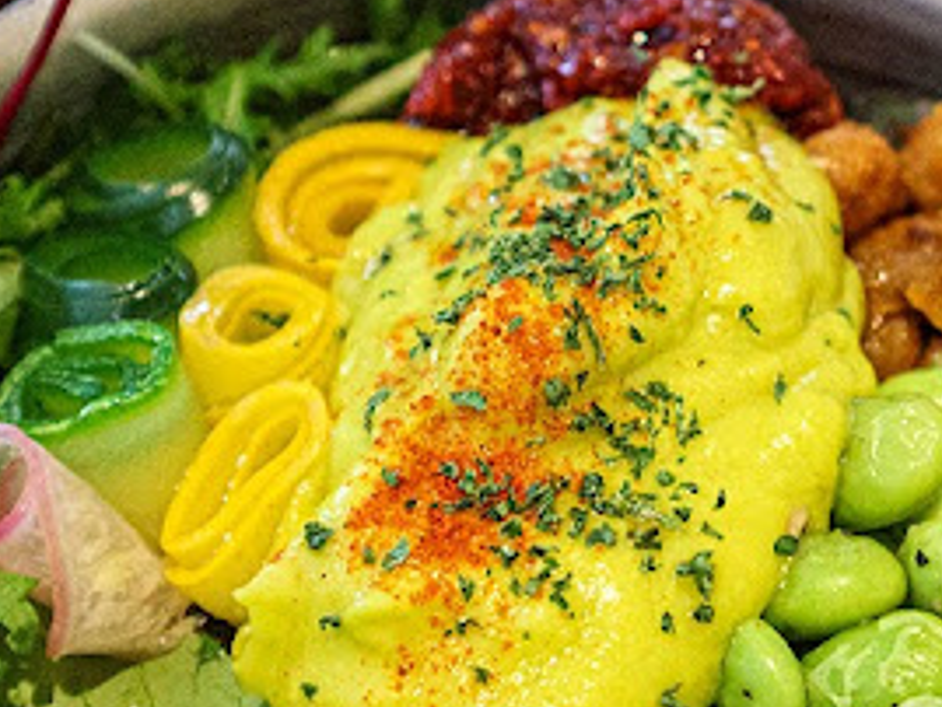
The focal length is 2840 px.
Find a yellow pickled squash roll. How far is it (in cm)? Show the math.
Location: (246, 491)
Endpoints: (187, 596), (306, 379)
Size in pixels = sqrt((306 - 187)^2 + (596 - 379)^2) = 247 px
Physical size ≈ 2.5 cm
Depth = focal length * physical size / size in pixels = 2840 * 2.5 / 247 = 28.7 cm
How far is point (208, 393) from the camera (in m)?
0.30
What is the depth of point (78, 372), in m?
0.29
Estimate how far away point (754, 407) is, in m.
0.29
